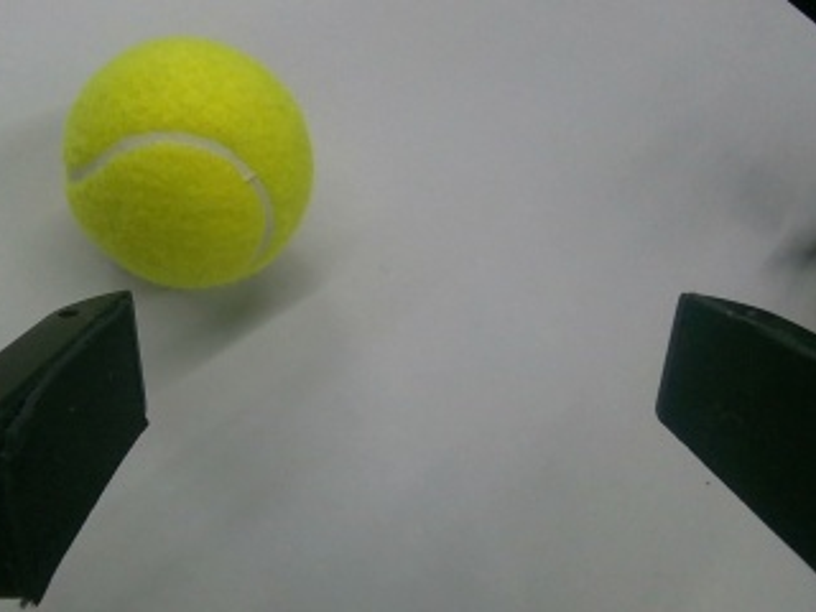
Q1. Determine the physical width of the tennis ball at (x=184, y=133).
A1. 59 mm

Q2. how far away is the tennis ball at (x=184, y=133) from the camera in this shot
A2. 123 mm

